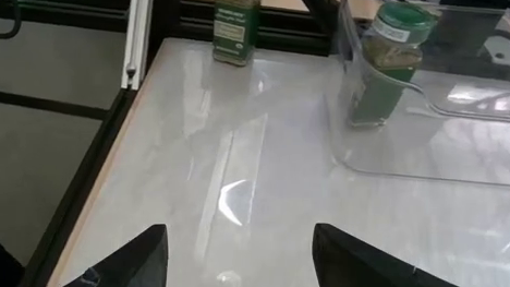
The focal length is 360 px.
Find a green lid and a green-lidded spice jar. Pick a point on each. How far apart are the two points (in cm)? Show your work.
Green lid: pixel (404, 22), depth ≈ 27.7 cm
Green-lidded spice jar: pixel (230, 16), depth ≈ 37.8 cm
Gap across the image ≈ 14.2 cm
Depth gap = 37.8 − 27.7 = 10.1 cm
Total distance = √(gap across the image² + depth gap²) = √(14.2² + 10.1²) = 17.4 cm
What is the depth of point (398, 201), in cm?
31.1
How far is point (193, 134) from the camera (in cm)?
35.3
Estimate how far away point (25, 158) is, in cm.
139.6
